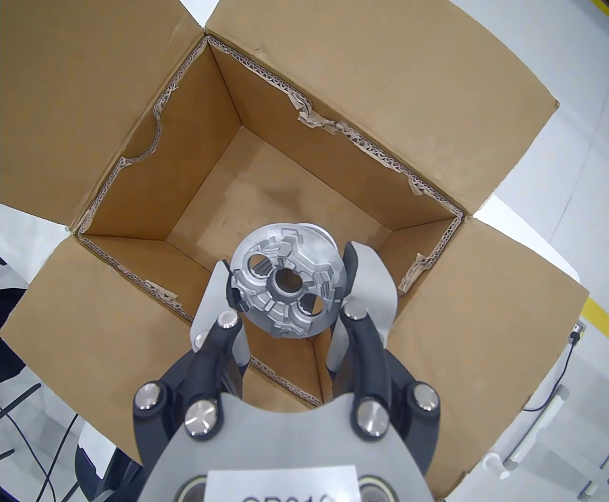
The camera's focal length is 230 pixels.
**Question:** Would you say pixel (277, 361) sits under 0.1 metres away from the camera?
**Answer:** No.

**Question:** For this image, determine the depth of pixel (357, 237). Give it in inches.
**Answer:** 14.4 inches or so.

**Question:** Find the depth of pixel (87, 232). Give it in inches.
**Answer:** It's about 8.9 inches away.

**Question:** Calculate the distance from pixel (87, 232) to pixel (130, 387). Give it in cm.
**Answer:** I'd say 15.6 centimetres.

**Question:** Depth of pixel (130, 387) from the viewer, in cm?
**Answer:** Estimated at 19.6 centimetres.

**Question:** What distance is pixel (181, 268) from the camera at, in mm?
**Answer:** 308 millimetres from the camera.

